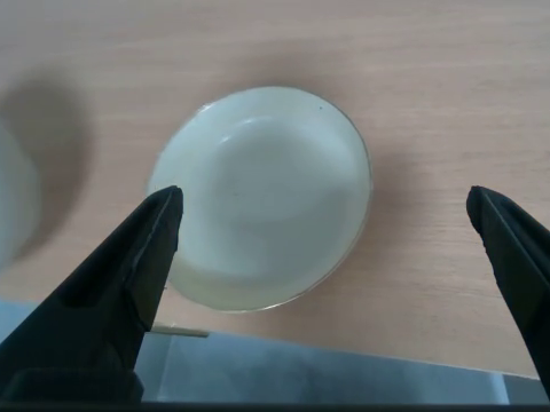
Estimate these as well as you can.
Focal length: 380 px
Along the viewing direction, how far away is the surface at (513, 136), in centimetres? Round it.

21 cm.

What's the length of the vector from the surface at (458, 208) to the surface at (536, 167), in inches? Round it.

2 in.

